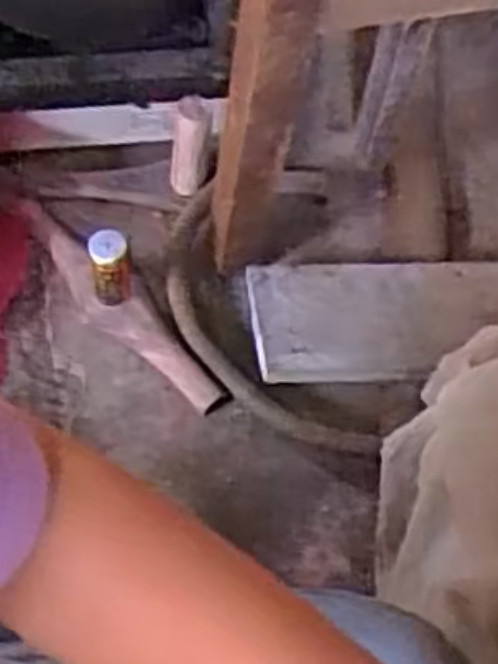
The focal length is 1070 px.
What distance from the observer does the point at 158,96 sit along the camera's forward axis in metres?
1.042

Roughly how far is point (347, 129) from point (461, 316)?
261 millimetres

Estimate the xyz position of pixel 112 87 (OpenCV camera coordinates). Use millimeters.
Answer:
(-132, -235, 1028)

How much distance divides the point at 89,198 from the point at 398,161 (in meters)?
0.336

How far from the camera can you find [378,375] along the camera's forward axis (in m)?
0.997

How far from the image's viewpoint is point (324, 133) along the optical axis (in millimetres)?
1214

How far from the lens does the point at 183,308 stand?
1.039 metres

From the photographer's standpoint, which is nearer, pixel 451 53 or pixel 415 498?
pixel 415 498

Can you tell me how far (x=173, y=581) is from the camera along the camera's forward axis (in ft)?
1.289

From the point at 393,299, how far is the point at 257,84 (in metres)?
0.275

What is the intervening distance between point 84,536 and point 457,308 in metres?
0.750

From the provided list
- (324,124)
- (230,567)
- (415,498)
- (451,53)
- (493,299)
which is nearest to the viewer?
(230,567)

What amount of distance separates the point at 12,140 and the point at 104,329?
23.0cm

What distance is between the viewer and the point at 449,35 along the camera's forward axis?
1326 millimetres

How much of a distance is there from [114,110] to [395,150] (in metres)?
0.313

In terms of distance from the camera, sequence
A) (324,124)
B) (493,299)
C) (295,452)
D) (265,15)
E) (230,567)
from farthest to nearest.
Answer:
(324,124)
(493,299)
(295,452)
(265,15)
(230,567)

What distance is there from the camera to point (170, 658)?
391 mm

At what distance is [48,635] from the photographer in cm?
40.5

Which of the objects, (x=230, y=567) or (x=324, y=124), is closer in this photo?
(x=230, y=567)

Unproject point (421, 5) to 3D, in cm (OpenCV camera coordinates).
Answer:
(13.0, -24.8, 83.8)

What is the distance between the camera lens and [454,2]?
33.53 inches

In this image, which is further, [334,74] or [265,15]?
[334,74]

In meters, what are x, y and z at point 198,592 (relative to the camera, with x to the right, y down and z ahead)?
(-0.019, 0.097, 0.392)
